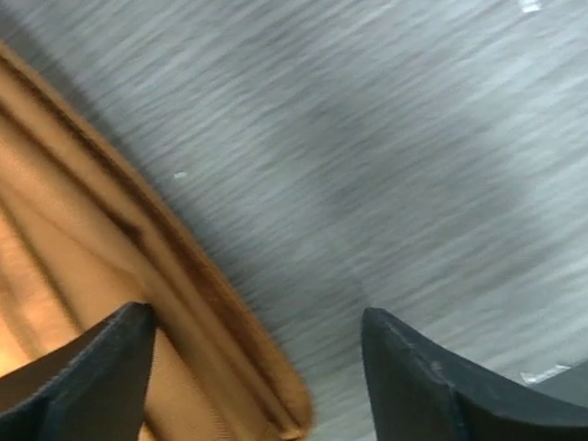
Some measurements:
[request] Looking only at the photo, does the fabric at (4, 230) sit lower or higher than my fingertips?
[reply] Higher.
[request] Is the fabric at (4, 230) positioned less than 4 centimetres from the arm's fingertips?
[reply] No.
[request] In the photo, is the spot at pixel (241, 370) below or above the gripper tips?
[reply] Below.
